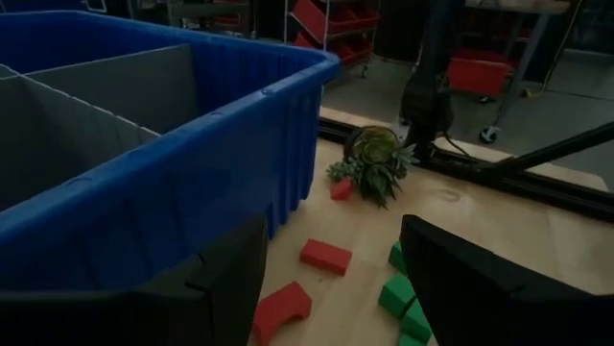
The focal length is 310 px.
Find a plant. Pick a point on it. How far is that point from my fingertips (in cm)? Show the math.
Where the fingertips would meet: at (337, 230), depth ≈ 11.0 cm
Plant: at (376, 162), depth ≈ 51.9 cm
Forward = object depth - fingertip depth = 51.9 - 11.0 = 40.9 cm
Right of the fingertips ≈ 10.2 cm
Down from the fingertips ≈ -4.1 cm
Total distance = √(forward² + right² + down²) = √(40.9² + 10.2² + (-4.1)²) = 42.4 cm
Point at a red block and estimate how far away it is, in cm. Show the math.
Pixel: (329, 258)
Edges: (302, 248), (348, 264)
Span in pixels = √((348 - 302)² + (264 - 248)²) = 49 px
Actual span ≈ 6.1 cm
Distance = focal length · actual span / span in pixels = 310 · 6.1 / 49 = 38.6 cm
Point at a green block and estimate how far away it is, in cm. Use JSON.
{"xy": [397, 294], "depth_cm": 33.2}
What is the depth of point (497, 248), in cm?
44.4
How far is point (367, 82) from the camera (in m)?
3.50
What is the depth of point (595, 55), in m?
4.38
